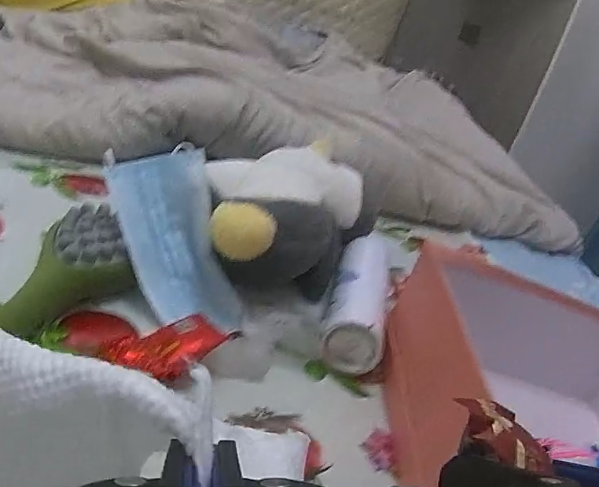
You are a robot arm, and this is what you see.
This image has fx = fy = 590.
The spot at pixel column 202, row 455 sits 0.138 m from the camera.
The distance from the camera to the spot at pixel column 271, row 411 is 0.455 m.
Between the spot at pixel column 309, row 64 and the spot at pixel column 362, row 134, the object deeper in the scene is the spot at pixel column 309, row 64.
